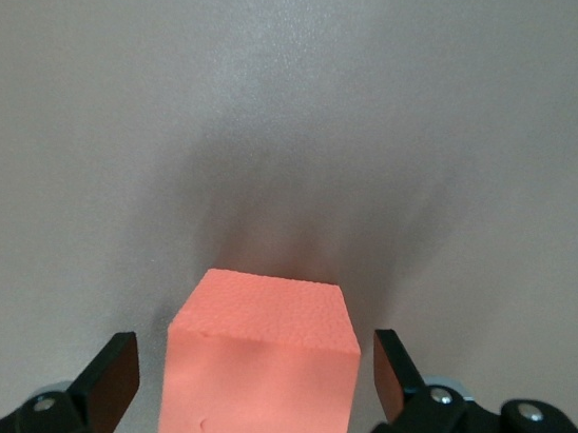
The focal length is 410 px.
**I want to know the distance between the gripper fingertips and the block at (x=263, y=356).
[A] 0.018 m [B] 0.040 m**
B

